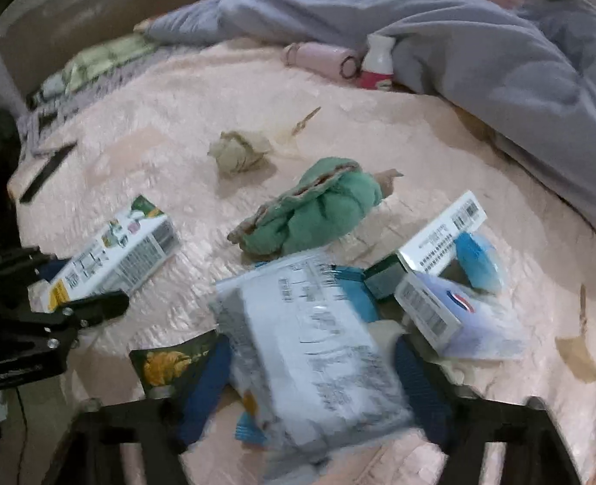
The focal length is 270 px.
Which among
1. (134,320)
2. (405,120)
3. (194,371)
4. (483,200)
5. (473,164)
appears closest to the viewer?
(194,371)

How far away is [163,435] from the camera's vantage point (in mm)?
50

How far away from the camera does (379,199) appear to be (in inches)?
8.15

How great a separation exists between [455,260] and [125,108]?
58.4cm

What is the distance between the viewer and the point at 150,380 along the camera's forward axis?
0.13 m

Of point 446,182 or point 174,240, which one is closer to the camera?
point 174,240

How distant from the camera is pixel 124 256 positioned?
143 mm

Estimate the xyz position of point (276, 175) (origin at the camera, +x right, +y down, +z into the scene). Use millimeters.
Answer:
(-22, -68, 263)

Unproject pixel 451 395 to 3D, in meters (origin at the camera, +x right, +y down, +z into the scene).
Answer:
(0.048, 0.046, 0.062)

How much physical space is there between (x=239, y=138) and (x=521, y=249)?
29.2cm

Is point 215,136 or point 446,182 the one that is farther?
point 215,136

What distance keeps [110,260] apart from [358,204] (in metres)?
0.18

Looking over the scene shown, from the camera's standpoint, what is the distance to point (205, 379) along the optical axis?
0.08 metres

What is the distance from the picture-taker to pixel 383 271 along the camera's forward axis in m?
0.15

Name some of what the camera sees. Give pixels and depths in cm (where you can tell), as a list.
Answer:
- crinkled silver snack bag [305,351]
- green snack wrapper [167,364]: 13.0 cm
- barcoded box [448,317]: 10.4 cm

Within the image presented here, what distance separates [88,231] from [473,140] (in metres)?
0.47

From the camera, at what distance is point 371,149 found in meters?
0.28

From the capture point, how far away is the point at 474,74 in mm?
219
